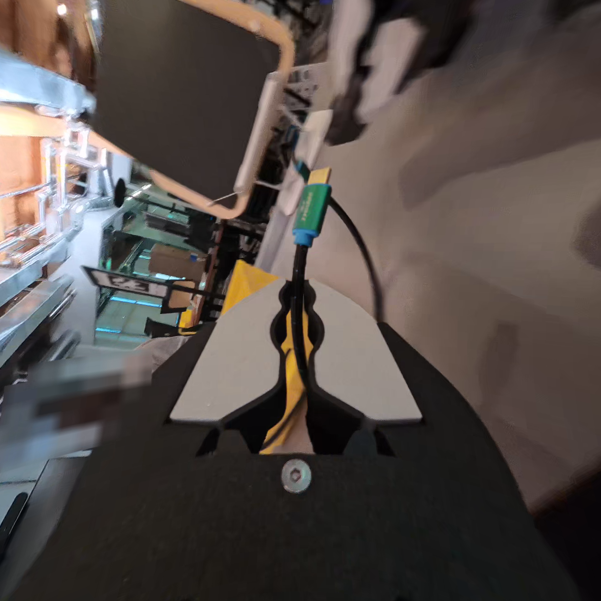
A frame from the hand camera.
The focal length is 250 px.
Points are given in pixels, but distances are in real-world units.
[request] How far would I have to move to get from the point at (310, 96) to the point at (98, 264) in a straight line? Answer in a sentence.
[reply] The straight-line distance between the point at (310, 96) and the point at (98, 264) is 16.3 ft.
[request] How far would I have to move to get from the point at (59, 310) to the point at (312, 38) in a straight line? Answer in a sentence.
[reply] The straight-line distance between the point at (59, 310) and the point at (312, 38) is 19.5 ft.
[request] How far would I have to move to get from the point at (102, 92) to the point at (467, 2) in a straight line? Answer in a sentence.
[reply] The straight-line distance between the point at (102, 92) and the point at (467, 2) is 2.4 ft.
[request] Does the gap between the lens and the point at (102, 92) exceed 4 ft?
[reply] No.
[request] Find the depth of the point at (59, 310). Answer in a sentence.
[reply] The camera sees the point at (59, 310) at a depth of 14.9 ft.
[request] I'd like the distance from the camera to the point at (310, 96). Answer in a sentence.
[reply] The z-distance from the camera to the point at (310, 96) is 6.9 ft.
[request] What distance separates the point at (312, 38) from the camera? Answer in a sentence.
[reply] The distance between the lens and the point at (312, 38) is 11.2 ft.
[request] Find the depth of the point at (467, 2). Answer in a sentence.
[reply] In this image, the depth of the point at (467, 2) is roughly 0.5 ft.
